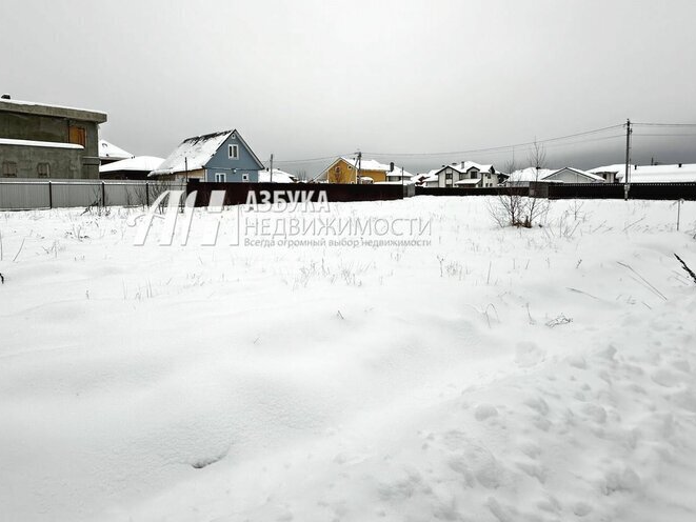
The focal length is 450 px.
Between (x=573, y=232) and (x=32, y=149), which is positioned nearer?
(x=573, y=232)

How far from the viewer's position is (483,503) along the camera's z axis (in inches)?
80.4

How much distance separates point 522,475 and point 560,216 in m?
14.0

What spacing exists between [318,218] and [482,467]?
39.3 ft

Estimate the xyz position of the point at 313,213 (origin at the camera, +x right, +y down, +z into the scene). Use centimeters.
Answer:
(-130, -168, 1557)

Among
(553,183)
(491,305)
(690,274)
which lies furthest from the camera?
(553,183)

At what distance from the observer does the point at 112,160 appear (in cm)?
3890

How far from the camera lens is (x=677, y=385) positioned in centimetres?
337

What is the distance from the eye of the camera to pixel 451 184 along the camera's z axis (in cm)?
7577

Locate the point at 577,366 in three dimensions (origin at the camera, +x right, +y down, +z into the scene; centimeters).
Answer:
(162, 76, 352)

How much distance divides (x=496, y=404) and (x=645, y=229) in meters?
10.7

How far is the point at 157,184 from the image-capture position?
19.1m

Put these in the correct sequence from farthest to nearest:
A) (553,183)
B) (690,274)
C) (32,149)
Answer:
(553,183) → (32,149) → (690,274)

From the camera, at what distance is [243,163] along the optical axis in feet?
120

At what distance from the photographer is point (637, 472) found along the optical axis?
244 centimetres

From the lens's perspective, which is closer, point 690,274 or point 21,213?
point 690,274

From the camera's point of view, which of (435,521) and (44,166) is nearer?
(435,521)

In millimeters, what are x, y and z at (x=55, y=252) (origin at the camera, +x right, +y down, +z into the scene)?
(-4531, -142, 6276)

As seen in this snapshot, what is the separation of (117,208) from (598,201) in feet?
70.6

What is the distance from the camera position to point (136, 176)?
38.2 metres

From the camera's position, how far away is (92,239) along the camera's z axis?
8047 mm

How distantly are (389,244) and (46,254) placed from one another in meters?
6.17

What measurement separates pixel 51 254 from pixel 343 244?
522 cm
